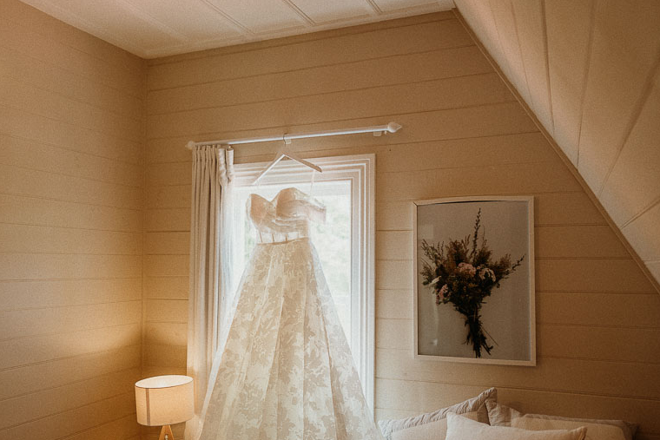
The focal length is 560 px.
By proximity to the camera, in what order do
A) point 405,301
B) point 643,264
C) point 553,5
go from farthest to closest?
point 405,301, point 643,264, point 553,5

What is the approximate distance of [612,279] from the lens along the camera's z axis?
7.78ft

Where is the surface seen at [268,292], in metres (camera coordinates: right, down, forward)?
(-0.28, 0.34, 2.56)

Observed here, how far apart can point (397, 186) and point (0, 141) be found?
1830 millimetres

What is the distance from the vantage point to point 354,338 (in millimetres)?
2766

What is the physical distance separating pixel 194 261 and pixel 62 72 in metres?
1.17

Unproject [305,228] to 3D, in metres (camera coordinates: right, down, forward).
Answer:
(-0.12, 0.04, 2.59)

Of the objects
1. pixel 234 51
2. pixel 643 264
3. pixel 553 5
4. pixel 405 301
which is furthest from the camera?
pixel 234 51

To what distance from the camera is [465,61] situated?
2.69 meters

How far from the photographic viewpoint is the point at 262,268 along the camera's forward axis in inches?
103

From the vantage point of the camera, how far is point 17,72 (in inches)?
101

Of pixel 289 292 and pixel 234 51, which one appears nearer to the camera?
pixel 289 292

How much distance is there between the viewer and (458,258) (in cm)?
258

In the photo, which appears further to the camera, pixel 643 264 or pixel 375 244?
pixel 375 244

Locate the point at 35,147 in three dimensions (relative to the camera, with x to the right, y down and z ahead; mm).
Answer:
(-1407, -347, 2630)

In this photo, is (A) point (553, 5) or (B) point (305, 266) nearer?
(A) point (553, 5)

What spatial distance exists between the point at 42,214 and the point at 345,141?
5.01 ft

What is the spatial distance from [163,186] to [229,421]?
1.47 metres

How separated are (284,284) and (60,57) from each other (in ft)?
5.31

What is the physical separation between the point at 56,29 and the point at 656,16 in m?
2.94

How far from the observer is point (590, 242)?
7.92 feet

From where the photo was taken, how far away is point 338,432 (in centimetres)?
232

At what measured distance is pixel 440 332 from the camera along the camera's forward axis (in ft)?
8.49
